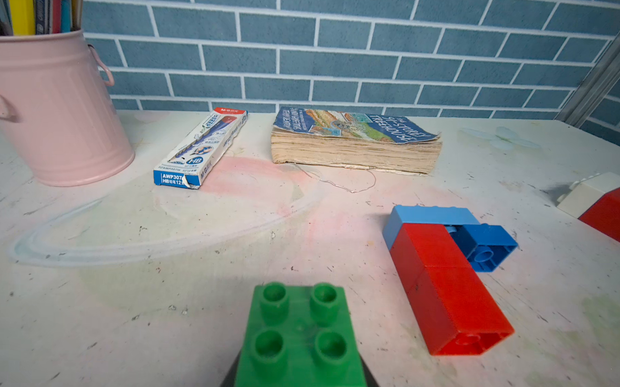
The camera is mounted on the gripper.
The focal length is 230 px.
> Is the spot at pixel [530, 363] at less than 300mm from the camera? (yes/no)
Yes.
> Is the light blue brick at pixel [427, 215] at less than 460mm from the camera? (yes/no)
Yes.
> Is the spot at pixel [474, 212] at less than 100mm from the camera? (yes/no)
No.
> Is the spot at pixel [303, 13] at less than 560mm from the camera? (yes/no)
Yes.
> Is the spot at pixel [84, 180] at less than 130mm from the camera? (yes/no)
No.
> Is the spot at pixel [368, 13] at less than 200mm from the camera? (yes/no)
No.
